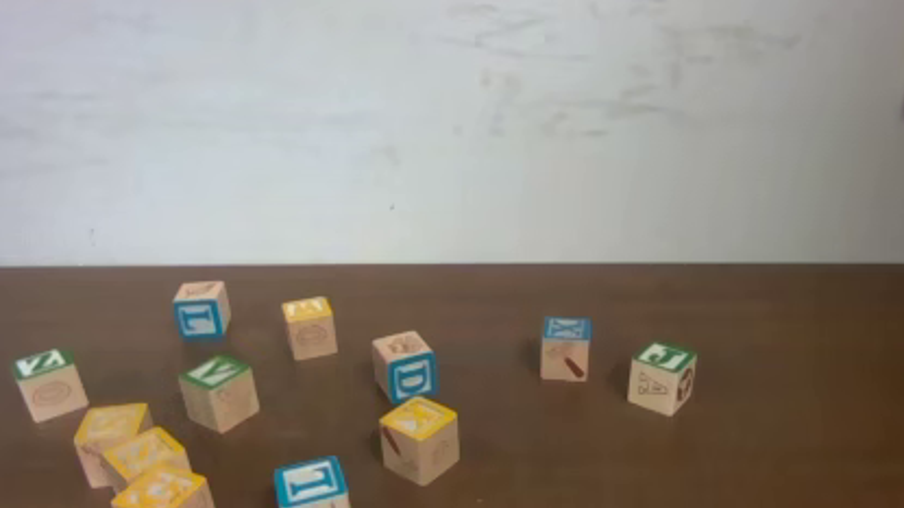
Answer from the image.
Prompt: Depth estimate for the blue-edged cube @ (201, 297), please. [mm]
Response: 496 millimeters.

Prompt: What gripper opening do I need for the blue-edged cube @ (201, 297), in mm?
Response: 36 millimeters.

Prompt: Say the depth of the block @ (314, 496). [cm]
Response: 32 centimeters.

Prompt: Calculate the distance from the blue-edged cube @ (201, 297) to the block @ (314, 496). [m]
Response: 0.24 meters.

